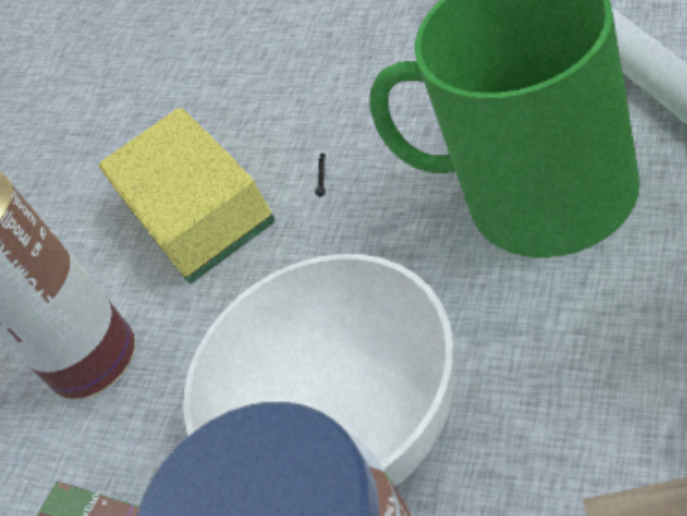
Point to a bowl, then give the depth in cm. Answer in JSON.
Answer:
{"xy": [336, 354], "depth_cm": 51.8}

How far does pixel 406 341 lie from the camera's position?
500 mm

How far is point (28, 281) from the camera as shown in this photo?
49.5 cm

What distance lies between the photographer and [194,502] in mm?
333

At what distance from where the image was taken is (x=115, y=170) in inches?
24.29

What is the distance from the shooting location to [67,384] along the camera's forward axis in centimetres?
55.0

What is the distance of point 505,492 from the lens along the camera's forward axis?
0.46 m

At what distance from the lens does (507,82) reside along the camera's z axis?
54.6 centimetres

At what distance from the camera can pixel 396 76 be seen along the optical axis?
49.9 cm
